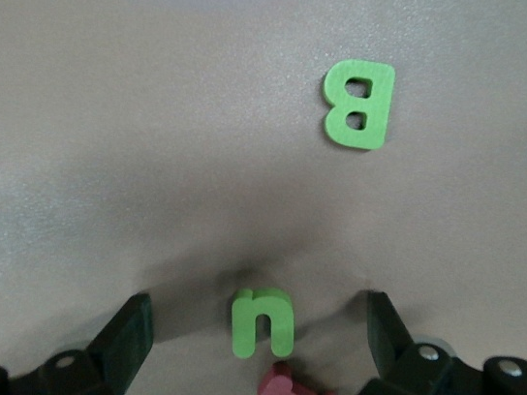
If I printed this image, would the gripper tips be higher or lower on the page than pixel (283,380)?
higher
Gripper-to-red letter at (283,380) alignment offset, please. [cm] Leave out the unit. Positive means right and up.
[1.0, -2.0]
